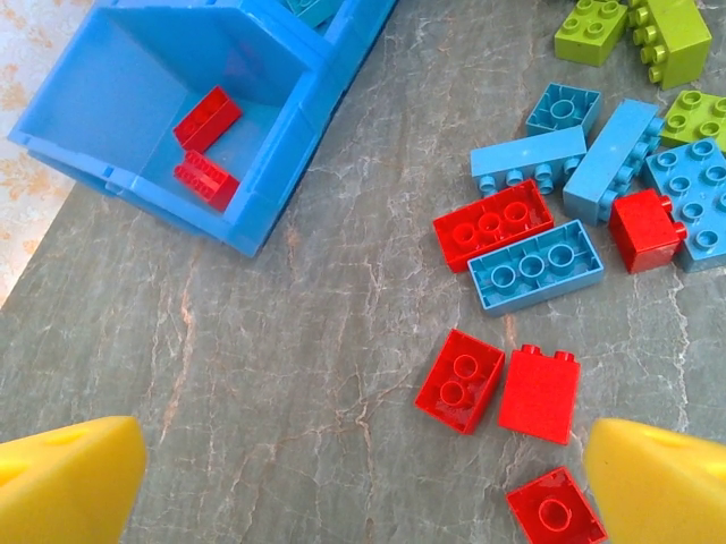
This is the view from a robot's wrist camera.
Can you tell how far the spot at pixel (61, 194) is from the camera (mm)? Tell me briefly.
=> The spot at pixel (61, 194) lies at roughly 530 mm from the camera.
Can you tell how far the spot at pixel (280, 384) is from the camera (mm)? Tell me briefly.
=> The spot at pixel (280, 384) lies at roughly 311 mm from the camera.
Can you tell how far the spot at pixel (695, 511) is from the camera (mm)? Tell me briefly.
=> The spot at pixel (695, 511) lies at roughly 65 mm from the camera.
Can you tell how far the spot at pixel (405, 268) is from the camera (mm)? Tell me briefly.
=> The spot at pixel (405, 268) lies at roughly 301 mm from the camera.
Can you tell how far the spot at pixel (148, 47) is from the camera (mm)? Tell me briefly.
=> The spot at pixel (148, 47) lies at roughly 426 mm from the camera.
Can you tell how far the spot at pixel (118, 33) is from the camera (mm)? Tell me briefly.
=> The spot at pixel (118, 33) lies at roughly 412 mm from the camera.
